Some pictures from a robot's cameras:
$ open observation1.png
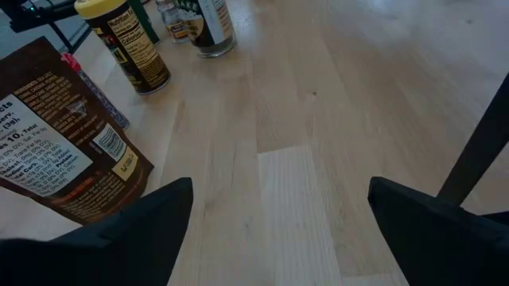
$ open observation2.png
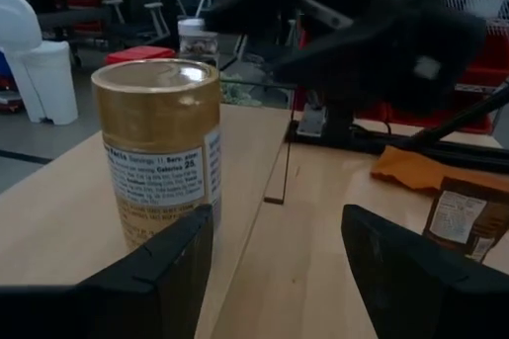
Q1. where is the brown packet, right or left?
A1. Right.

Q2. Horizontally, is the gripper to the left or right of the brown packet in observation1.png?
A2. Right.

